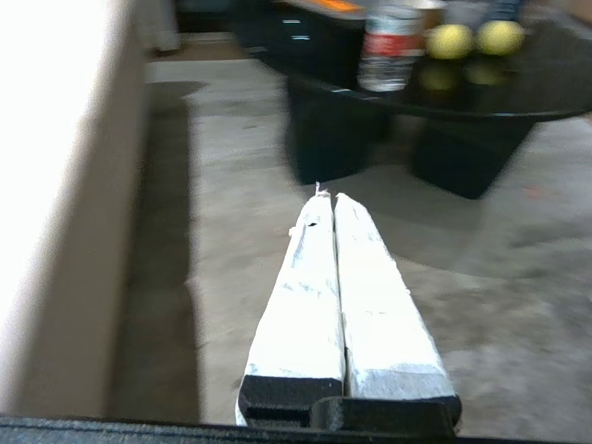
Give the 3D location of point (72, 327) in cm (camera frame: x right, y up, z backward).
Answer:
(-25.9, -12.2, -45.5)

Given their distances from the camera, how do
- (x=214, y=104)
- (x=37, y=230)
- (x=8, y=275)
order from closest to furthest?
(x=8, y=275)
(x=37, y=230)
(x=214, y=104)

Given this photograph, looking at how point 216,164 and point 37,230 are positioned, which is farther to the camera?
point 216,164

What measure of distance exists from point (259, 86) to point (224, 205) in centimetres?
72.6

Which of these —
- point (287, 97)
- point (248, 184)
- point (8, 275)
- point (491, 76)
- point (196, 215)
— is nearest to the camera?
point (8, 275)

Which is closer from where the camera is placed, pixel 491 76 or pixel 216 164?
pixel 491 76

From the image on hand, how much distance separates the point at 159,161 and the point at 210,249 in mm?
412

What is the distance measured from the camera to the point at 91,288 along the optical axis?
21.22 inches

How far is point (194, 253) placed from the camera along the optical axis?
96.7 centimetres

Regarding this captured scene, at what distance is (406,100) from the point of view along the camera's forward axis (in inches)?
26.29

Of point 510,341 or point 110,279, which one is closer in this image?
point 110,279

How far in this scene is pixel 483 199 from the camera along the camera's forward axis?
117.1cm

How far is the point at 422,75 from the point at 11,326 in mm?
732

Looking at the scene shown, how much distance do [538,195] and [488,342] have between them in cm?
59.3

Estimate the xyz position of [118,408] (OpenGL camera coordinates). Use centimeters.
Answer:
(-31.5, -33.2, -69.4)

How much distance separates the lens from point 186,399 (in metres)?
0.714

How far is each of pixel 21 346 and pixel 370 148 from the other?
100.0cm

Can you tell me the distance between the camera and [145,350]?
77.7 cm

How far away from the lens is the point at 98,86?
2.271ft

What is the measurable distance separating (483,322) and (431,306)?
112mm

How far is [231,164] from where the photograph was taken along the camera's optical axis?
123.5 cm

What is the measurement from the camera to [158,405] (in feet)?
2.308

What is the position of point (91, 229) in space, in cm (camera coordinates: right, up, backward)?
(-28.9, -1.1, -55.9)
